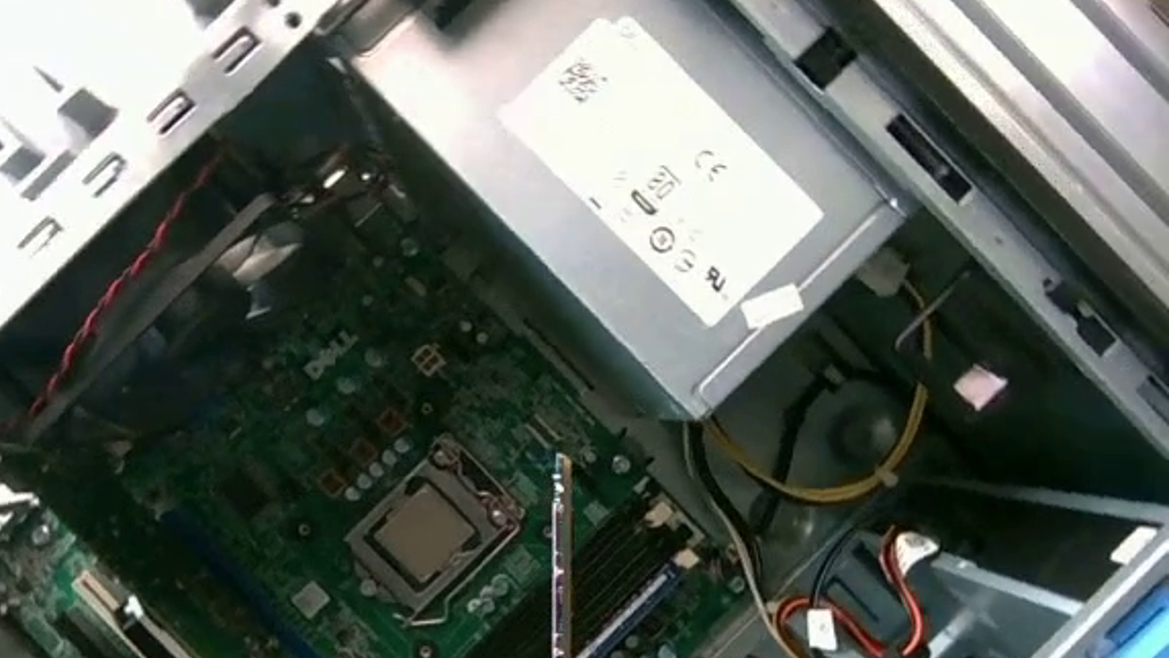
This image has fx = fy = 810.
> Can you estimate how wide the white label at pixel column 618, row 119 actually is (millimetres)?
43
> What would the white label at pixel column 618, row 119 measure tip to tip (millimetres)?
78
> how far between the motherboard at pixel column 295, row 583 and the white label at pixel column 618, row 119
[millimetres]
239
